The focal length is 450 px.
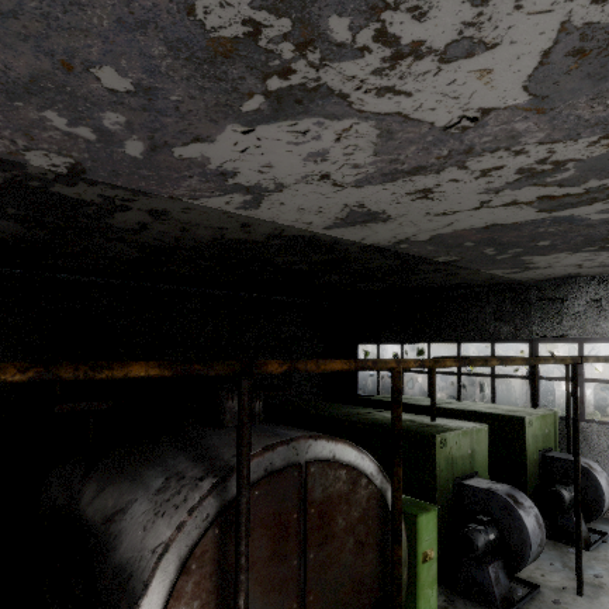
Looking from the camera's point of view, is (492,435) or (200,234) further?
(492,435)

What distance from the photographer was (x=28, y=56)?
12.0ft

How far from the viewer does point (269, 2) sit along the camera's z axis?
3.02 metres

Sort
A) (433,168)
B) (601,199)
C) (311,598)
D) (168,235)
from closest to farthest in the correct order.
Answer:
(311,598) → (433,168) → (601,199) → (168,235)

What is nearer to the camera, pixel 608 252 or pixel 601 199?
pixel 601 199

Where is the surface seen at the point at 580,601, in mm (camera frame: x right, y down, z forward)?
(5185, 5573, 7999)

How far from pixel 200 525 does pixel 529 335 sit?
13207 mm

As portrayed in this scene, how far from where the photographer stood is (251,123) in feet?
15.0

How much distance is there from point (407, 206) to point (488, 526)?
6165 mm

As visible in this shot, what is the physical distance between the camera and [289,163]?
218 inches

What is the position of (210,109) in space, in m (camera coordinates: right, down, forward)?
(-0.87, -1.82, 4.34)

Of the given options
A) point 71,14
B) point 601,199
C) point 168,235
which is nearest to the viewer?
point 71,14

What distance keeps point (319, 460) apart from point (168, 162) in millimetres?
3935

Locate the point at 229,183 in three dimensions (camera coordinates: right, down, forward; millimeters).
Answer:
(-993, -1626, 6228)

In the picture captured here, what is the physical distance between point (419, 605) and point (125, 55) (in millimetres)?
6982

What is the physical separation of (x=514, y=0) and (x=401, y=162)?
2507 millimetres

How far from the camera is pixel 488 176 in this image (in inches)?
228

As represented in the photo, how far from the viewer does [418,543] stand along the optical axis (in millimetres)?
5874

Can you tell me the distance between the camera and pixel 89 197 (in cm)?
693

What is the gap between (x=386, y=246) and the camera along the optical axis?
32.0 feet

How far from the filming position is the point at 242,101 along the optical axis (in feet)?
13.8

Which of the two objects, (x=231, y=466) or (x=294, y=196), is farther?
(x=294, y=196)

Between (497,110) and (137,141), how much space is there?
3.70m
